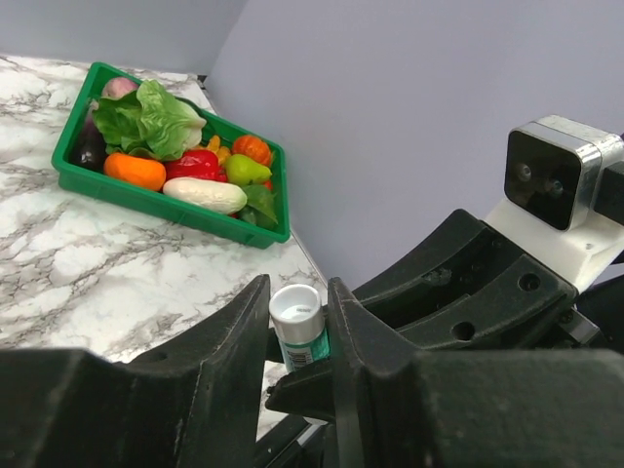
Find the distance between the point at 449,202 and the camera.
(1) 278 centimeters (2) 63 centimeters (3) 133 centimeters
2
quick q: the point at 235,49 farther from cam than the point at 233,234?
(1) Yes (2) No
1
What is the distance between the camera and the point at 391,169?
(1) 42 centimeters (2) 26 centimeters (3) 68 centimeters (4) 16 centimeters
3
